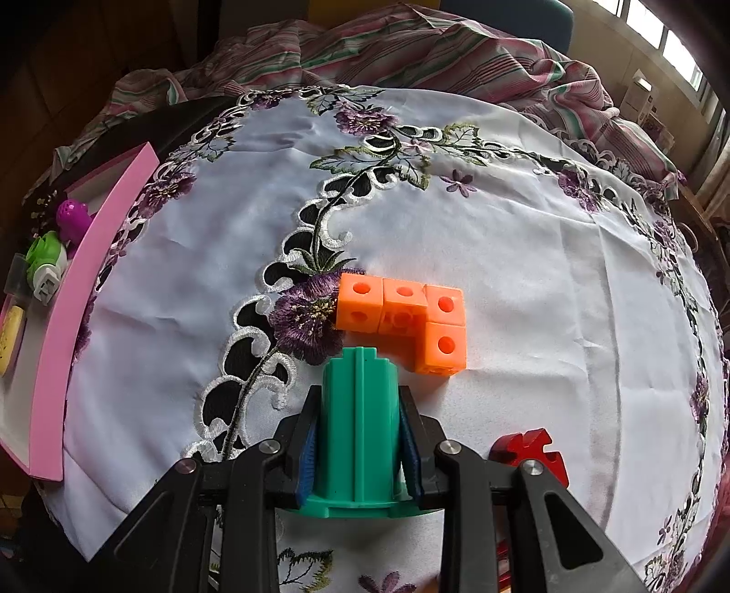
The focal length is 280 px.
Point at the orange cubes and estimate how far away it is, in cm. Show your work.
Location: (404, 319)
Endpoints: (335, 316), (466, 334)
Apparent size = √((466 − 335)² + (334 − 316)²) = 132 px
Physical size ≈ 6.1 cm
Distance = focal length × physical size / apparent size = 280 × 6.1 / 132 = 12.9 cm
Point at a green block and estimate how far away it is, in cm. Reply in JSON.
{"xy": [358, 424], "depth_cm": 8.8}
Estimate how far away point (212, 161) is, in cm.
20.2
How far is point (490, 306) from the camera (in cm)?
15.0
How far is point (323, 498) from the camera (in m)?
0.079
